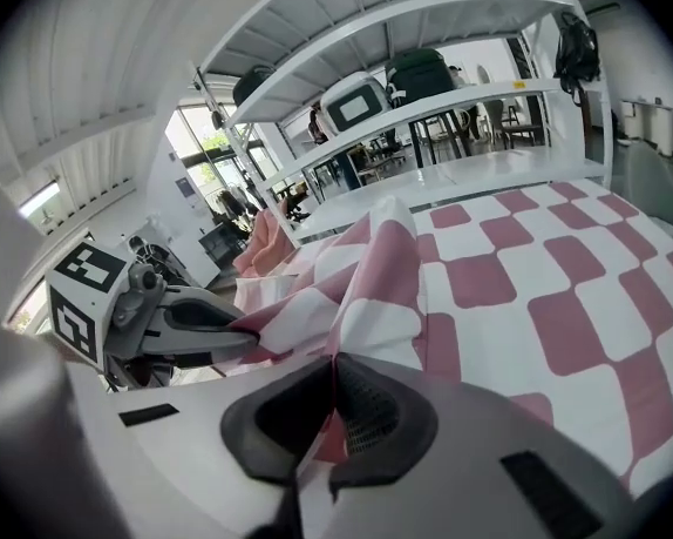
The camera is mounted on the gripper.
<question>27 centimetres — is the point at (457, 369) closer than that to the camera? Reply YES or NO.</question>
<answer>YES.</answer>
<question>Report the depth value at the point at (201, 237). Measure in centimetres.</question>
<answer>~327.8 centimetres.</answer>
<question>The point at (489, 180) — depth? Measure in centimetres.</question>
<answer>~62.4 centimetres.</answer>
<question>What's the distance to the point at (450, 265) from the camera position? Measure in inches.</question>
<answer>~8.5 inches.</answer>
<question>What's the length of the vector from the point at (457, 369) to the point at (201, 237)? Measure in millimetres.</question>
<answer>~4454 millimetres.</answer>
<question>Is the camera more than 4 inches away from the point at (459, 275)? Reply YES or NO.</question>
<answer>YES.</answer>
